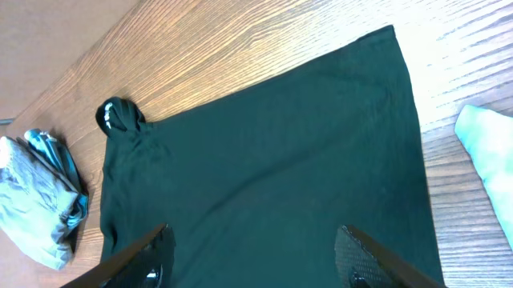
Input: How far across, left or right, is the dark fabric located at (287,161) from the jaws in cm?
Output: right 4.1
Input: Distance the end effector must still advance to come level with the dark fabric located at (287,161) in cm? Digits only.
Output: 22.3
